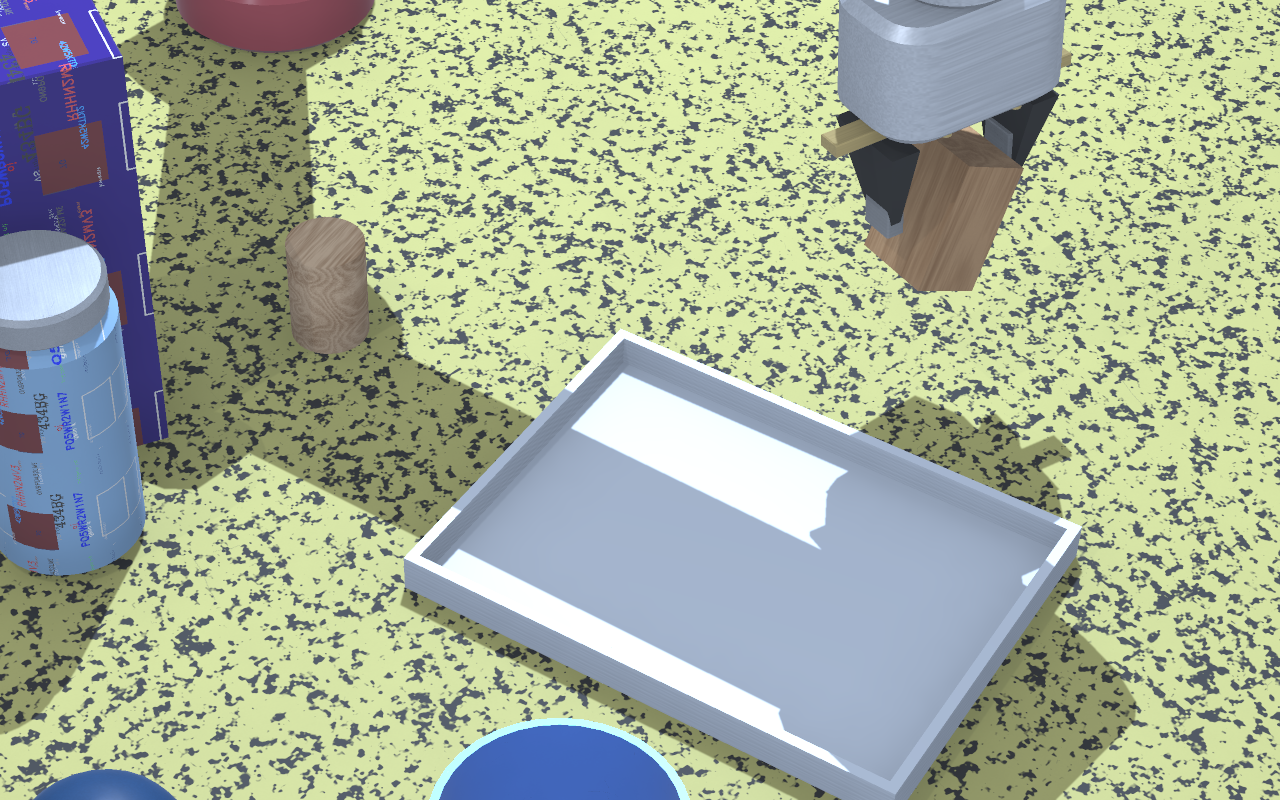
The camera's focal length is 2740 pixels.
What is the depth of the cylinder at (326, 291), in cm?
118.9
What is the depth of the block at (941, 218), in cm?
111.9
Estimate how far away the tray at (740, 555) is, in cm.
112.9
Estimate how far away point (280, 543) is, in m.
1.11
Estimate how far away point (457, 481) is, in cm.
113.4
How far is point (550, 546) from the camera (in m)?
1.10
